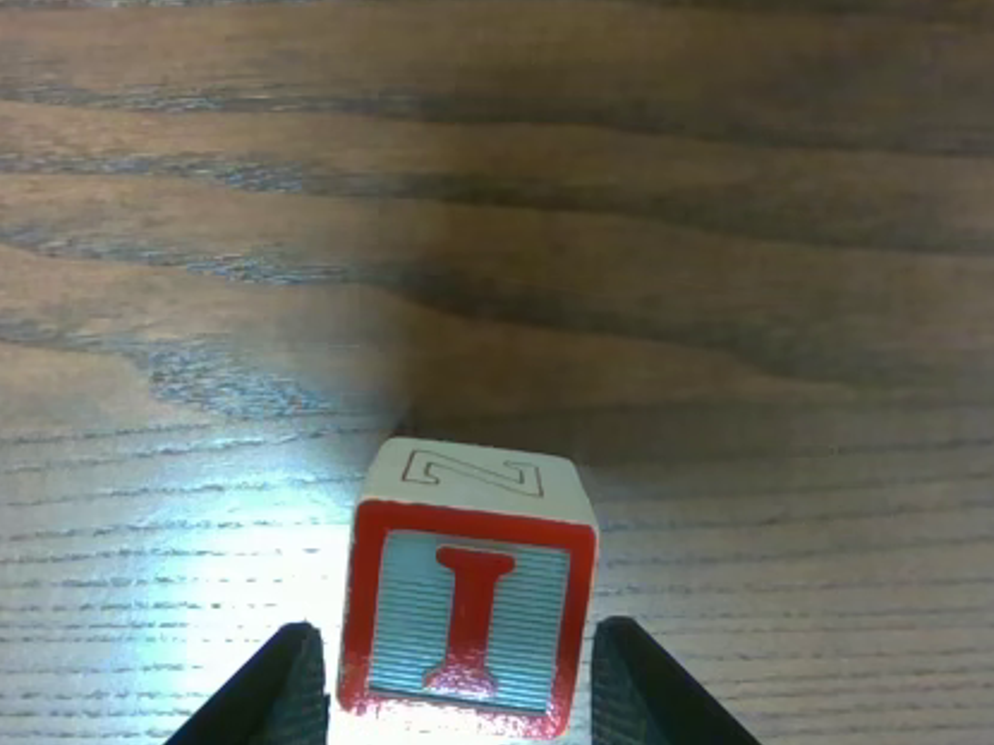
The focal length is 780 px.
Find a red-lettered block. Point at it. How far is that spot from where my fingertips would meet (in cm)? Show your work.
Where the fingertips would meet: pixel (446, 682), depth ≈ 9.5 cm
Red-lettered block: pixel (473, 556), depth ≈ 9.3 cm
Forward = object depth - fingertip depth = 9.3 - 9.5 = -0.2 cm
Right of the fingertips ≈ 0.3 cm
Down from the fingertips ≈ -1.6 cm
Total distance = sqrt(forward^2 + right^2 + down^2) = sqrt((-0.2)^2 + 0.3^2 + (-1.6)^2) = 1.6 cm
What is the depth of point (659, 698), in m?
0.07
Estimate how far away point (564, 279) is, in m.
0.12
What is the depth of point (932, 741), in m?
0.13
